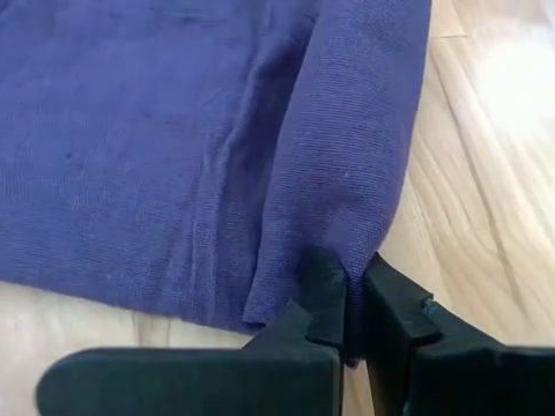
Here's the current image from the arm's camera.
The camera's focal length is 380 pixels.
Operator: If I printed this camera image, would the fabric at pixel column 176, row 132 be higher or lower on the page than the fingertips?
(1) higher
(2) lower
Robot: (1) higher
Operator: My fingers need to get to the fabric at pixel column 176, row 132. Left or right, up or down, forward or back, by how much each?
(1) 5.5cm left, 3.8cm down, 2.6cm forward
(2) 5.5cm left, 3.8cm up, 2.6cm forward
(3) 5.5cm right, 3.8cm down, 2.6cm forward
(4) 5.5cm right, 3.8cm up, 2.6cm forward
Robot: (2) 5.5cm left, 3.8cm up, 2.6cm forward
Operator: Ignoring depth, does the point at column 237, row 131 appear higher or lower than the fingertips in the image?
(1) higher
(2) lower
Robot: (1) higher
